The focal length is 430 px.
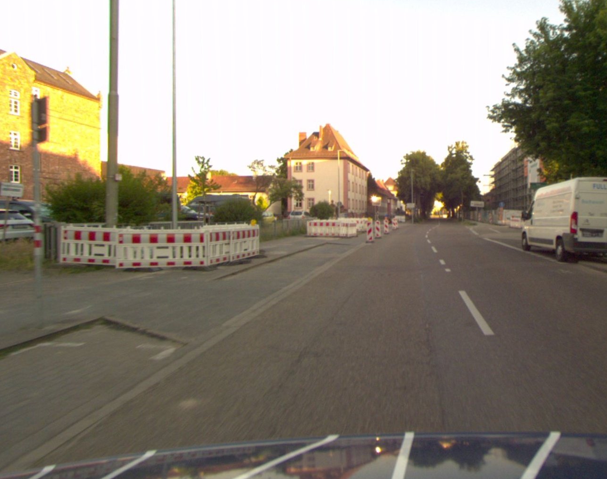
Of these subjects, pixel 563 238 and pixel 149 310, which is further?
pixel 563 238

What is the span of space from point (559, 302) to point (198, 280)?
853 centimetres

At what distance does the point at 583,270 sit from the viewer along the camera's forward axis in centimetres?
1025

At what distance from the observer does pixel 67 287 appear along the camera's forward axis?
37.1 ft

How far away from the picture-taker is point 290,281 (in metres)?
11.4

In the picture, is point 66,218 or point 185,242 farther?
point 66,218

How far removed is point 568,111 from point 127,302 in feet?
52.6

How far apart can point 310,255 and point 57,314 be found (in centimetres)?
1058

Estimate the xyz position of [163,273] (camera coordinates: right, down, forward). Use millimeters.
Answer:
(-3576, 889, 13369)

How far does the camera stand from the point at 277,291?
32.8ft

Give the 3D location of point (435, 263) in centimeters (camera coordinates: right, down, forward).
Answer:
(451, 80, 1383)

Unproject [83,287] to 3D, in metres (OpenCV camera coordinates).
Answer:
(-4.56, 1.03, 11.13)

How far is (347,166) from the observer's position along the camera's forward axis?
76974mm

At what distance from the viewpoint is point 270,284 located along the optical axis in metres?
11.0

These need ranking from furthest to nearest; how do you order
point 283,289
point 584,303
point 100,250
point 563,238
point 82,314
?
point 100,250
point 563,238
point 283,289
point 82,314
point 584,303

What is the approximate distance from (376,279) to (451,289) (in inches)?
95.8

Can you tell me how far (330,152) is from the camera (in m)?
78.4

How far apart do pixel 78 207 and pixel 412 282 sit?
11335 mm

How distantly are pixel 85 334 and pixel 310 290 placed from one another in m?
4.30

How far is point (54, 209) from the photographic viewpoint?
16489 mm

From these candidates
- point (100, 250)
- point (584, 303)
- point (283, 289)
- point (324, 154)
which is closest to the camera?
point (584, 303)

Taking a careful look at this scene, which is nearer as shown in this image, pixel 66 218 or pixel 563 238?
pixel 563 238

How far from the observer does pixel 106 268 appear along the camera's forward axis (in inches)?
513
